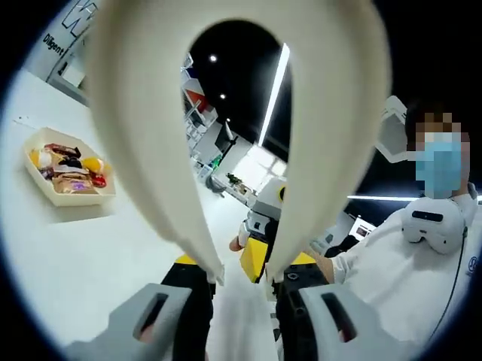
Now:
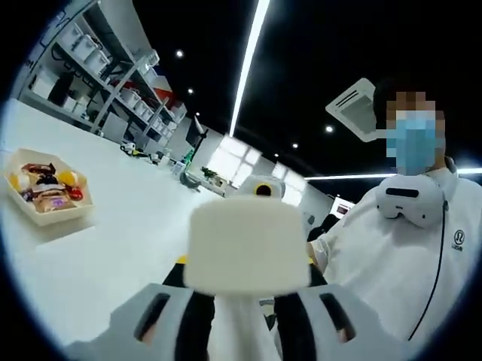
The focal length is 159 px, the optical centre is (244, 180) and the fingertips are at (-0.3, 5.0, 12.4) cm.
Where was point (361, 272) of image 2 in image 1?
[377, 295]
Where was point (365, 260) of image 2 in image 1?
[383, 283]
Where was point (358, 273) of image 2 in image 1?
[374, 295]
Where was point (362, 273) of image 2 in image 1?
[378, 296]
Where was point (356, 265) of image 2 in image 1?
[373, 287]
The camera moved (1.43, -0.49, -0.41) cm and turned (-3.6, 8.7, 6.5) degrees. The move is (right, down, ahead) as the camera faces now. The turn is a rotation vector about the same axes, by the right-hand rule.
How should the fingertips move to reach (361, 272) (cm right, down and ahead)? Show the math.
Match in image 1: (377, 295)
Lens distortion: too large to triangulate
Depth by eye ~ 19.6 cm
Right of the camera ~ 21.5 cm
Down from the camera ~ 17.1 cm
From the fingertips = (right, down, depth) - fingertips = (21.5, 17.1, 19.6) - (-0.3, 5.0, 12.4) = (21.8, 12.1, 7.2) cm
Between the fingers? no
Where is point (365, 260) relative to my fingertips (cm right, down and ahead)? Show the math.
Match in image 1: (383, 283)
Lens distortion: too large to triangulate
Depth by eye ~ 20.6 cm
Right of the camera ~ 22.9 cm
Down from the camera ~ 15.2 cm
From the fingertips = (right, down, depth) - fingertips = (22.9, 15.2, 20.6) - (-0.3, 5.0, 12.4) = (23.2, 10.2, 8.2) cm
Between the fingers? no
